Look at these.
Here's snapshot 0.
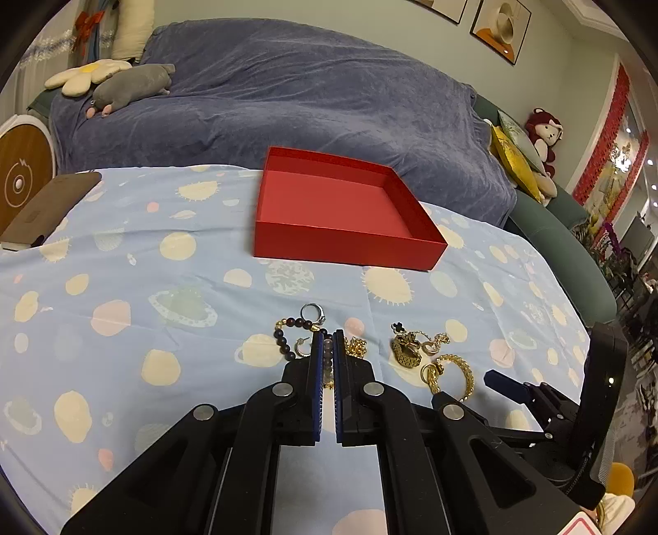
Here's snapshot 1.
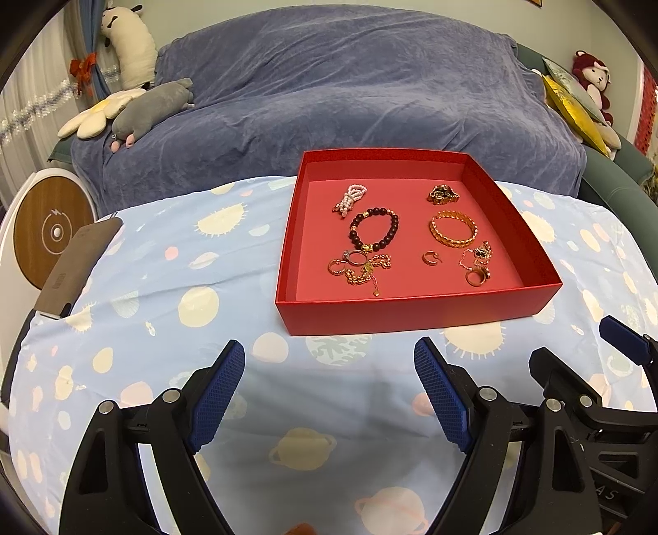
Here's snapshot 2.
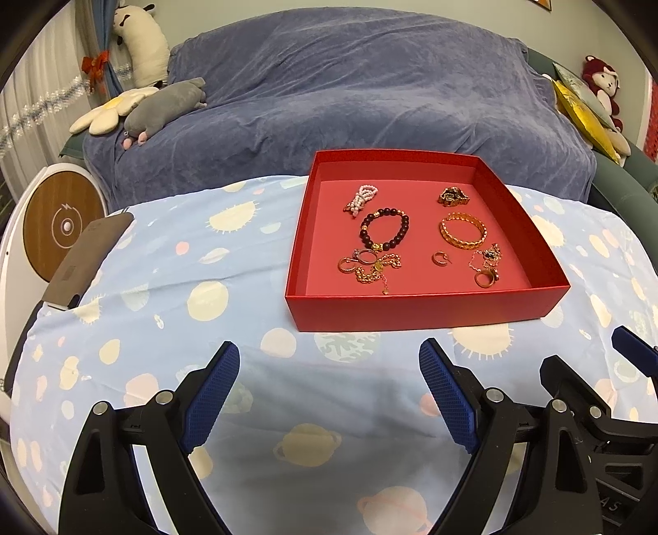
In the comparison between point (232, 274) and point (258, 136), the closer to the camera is point (232, 274).
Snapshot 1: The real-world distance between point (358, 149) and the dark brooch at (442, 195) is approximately 12.6 cm.
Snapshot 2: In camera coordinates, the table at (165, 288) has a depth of 23.6 cm.
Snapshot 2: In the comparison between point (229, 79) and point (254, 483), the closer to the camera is point (254, 483).
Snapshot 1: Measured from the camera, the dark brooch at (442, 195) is 29.5 cm away.
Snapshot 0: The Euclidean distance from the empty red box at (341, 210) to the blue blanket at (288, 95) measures 91.2 cm.
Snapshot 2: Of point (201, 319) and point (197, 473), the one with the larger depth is point (201, 319).
